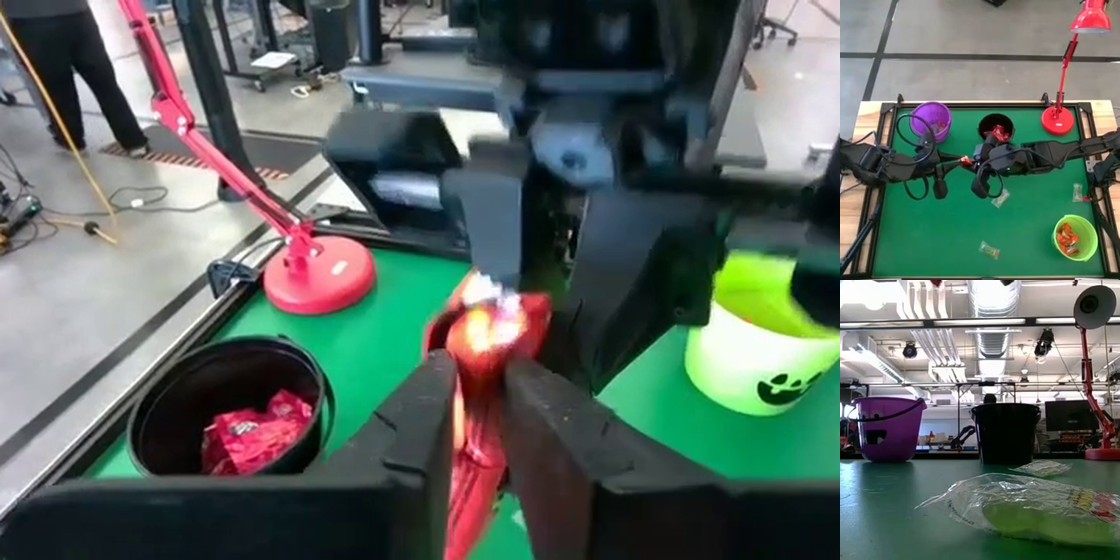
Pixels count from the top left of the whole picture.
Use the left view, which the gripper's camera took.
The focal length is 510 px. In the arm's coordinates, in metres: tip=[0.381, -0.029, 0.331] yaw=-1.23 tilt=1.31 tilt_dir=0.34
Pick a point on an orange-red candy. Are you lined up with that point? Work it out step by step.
Orange-red candy: at (478, 408)
Where the gripper would land if lowered vertically: (477, 399)
Offset right in the picture: about -0.001 m
Offset up in the picture: about -0.002 m
Picture right, in the arm's axes = (cos(yaw), sin(yaw)) = (cos(-1.23), sin(-1.23)) = (0.334, -0.942)
Picture up, in the arm's axes = (-sin(yaw), cos(yaw)) = (0.942, 0.334)
Move = offset right * picture right + offset up * picture up = -0.001 * (0.334, -0.942) + (-0.002) * (0.942, 0.334) = (-0.002, 0.000) m
New position = tip + move = (0.381, -0.029) + (-0.002, 0.000) = (0.379, -0.029) m
Length of the move = sqrt((-0.002)^2 + 0.000^2) = 0.002 m
Lined up (within 0.02 m)? 0.002 < 0.02, so yes
